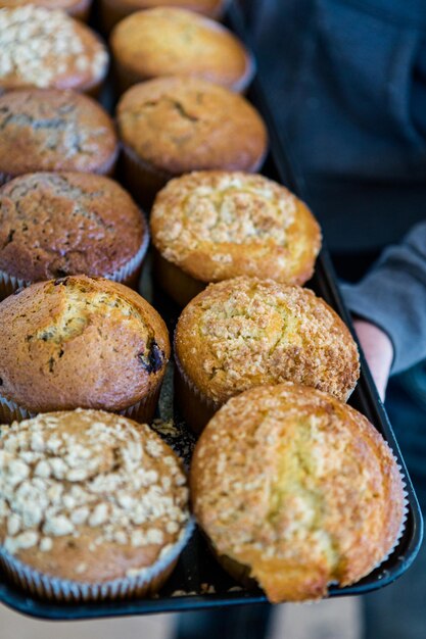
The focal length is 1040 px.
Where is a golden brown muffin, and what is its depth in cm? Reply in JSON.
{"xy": [296, 491], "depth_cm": 41.5}
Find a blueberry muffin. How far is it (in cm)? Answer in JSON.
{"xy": [185, 132], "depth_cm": 58.8}
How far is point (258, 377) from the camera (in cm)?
46.9
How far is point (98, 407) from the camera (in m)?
0.459
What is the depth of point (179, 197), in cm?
54.4
